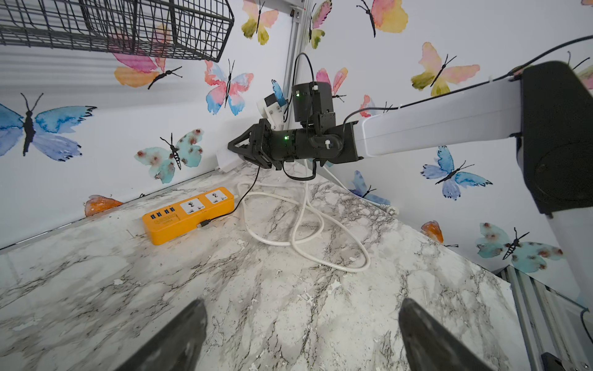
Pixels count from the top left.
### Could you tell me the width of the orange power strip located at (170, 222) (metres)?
I'd estimate 0.054 m.

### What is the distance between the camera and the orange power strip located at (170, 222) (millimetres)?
That's 356 mm.

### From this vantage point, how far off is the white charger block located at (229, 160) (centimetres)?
The white charger block located at (229, 160) sits about 42.5 cm away.

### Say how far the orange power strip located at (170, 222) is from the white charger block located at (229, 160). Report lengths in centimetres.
I'd say 15.0 cm.

